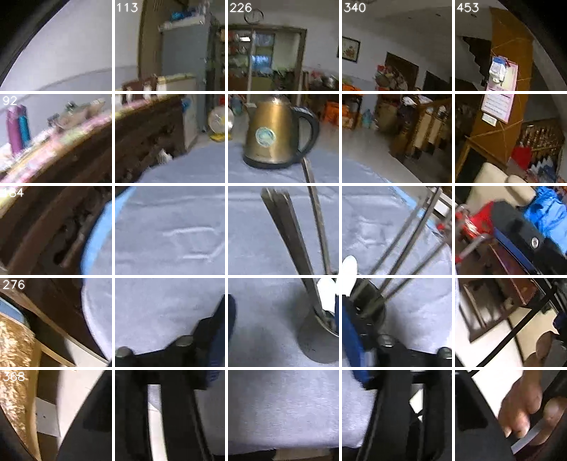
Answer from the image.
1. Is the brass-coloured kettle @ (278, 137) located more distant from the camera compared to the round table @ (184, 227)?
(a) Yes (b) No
(a) Yes
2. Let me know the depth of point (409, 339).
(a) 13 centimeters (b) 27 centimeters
(b) 27 centimeters
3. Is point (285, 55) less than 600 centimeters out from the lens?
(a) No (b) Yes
(b) Yes
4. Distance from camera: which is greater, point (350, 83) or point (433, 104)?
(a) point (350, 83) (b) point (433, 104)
(a) point (350, 83)
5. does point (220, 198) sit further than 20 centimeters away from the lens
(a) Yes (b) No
(a) Yes
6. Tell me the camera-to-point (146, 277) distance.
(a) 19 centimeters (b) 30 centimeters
(b) 30 centimeters
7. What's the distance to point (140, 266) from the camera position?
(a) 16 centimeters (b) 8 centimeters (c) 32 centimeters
(c) 32 centimeters
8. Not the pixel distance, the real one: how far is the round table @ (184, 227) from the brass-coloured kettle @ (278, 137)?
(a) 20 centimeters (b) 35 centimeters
(b) 35 centimeters
